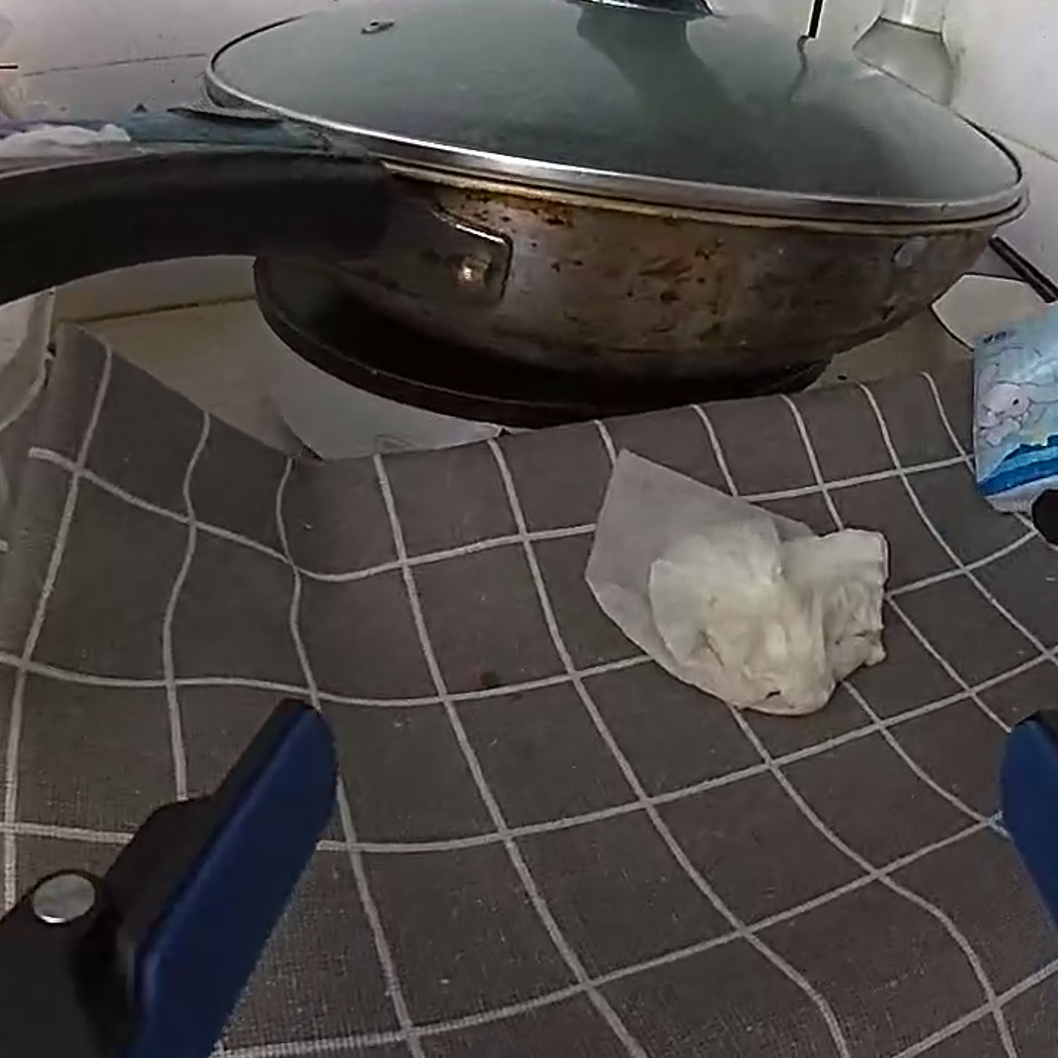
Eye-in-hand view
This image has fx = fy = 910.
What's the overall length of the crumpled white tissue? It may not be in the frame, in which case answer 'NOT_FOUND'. 3.2 inches.
